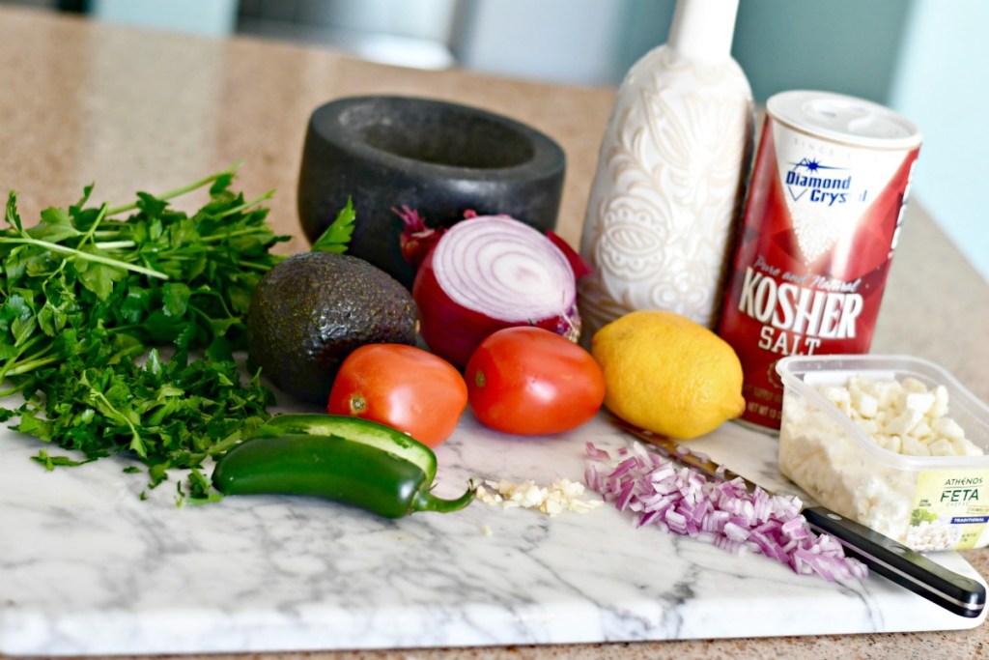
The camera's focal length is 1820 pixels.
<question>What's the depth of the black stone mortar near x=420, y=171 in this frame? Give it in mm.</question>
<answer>Estimated at 804mm.</answer>
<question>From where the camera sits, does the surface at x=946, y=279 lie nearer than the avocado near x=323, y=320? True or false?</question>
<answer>false</answer>
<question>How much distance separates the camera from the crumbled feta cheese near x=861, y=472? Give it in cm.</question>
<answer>That's 72.7cm.</answer>
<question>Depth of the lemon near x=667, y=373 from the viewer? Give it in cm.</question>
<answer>Approximately 77.3cm.</answer>
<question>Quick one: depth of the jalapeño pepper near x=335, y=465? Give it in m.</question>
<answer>Looks like 0.685m.</answer>
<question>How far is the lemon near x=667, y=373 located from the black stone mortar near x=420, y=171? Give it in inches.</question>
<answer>Around 5.6in, point to point.</answer>
